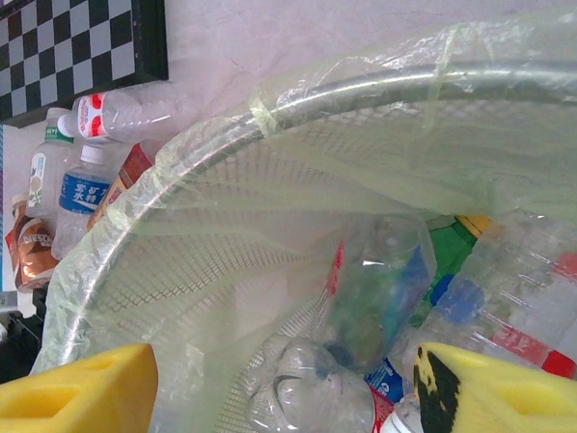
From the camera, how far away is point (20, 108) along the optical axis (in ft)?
1.89

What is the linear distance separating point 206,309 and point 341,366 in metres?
0.10

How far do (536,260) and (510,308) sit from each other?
3.6cm

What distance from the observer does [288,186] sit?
137 millimetres

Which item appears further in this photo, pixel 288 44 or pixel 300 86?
pixel 288 44

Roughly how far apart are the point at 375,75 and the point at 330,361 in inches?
7.32

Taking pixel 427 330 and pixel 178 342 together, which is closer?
pixel 178 342

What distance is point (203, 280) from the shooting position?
6.88 inches

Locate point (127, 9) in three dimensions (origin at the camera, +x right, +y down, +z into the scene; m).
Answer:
(-0.201, -0.259, 0.466)

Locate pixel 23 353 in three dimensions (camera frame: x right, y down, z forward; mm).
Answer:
(-270, 140, 374)

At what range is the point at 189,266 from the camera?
16.0 centimetres

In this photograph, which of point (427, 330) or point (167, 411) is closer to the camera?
point (167, 411)

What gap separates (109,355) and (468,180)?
13.5cm

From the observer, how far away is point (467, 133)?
92 millimetres

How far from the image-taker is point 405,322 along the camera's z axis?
240mm

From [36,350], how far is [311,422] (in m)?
0.31

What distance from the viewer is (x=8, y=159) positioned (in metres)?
0.67

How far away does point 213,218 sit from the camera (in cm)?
13.7

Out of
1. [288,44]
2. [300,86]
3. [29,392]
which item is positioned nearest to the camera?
[29,392]

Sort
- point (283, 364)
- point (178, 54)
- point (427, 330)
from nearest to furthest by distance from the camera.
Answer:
point (283, 364) < point (427, 330) < point (178, 54)

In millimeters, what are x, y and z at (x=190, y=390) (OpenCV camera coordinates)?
(-49, 86, 185)

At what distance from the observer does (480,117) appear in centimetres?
8.4

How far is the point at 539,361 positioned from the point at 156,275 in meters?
0.21
